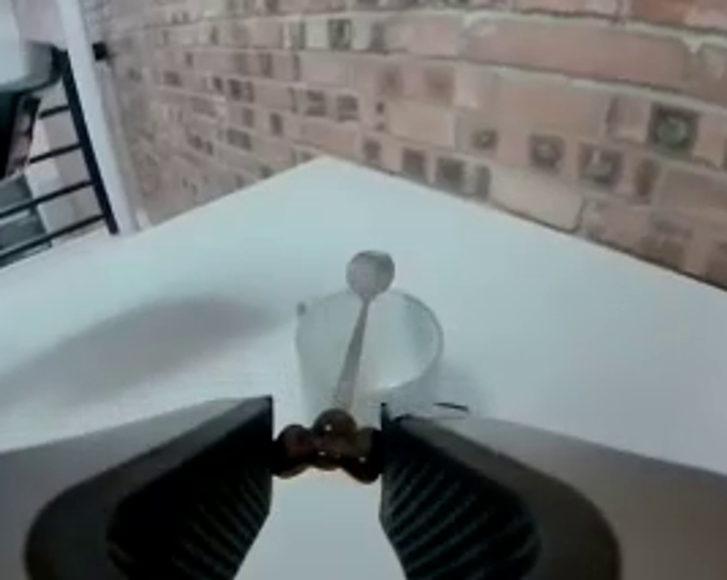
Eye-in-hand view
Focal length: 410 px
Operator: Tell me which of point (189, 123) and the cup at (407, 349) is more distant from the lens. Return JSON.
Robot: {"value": "point (189, 123)"}
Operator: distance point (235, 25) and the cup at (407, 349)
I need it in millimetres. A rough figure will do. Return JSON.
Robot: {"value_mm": 772}
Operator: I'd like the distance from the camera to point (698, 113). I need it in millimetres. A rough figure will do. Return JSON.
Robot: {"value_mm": 307}
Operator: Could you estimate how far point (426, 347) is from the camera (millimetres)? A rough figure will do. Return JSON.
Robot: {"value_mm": 250}
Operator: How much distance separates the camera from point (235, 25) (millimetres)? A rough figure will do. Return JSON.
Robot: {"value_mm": 694}
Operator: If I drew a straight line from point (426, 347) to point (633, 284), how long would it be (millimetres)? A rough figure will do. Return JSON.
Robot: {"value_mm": 282}
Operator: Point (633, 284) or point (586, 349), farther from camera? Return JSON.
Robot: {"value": "point (633, 284)"}
